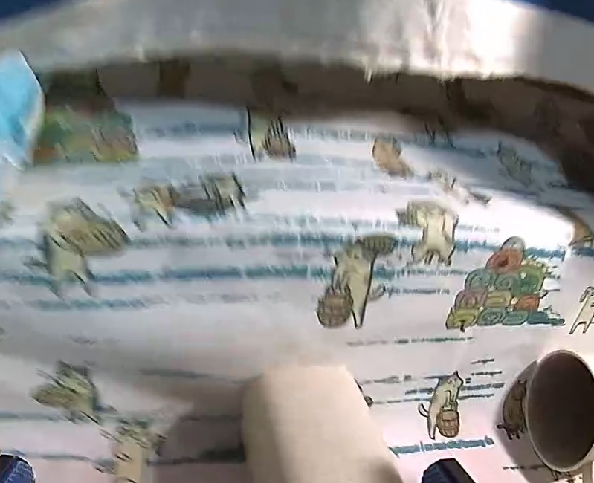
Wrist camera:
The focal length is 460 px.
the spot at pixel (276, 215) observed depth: 20 cm
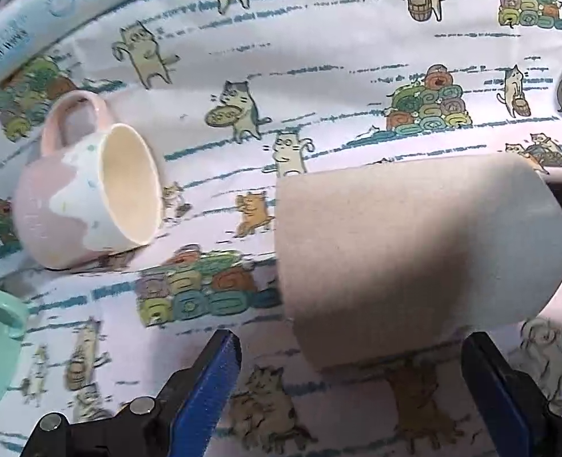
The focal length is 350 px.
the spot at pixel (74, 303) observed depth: 21 cm
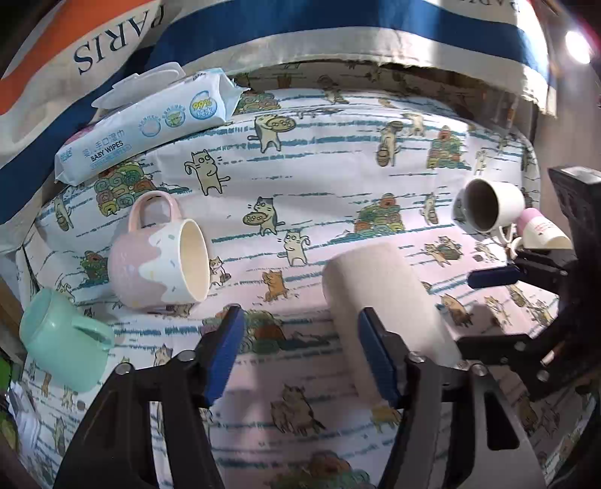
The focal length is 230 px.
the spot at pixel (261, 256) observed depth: 27 cm
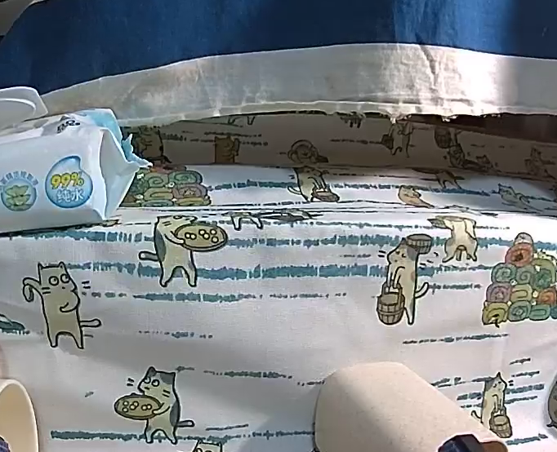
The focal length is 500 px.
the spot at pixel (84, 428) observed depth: 26 cm
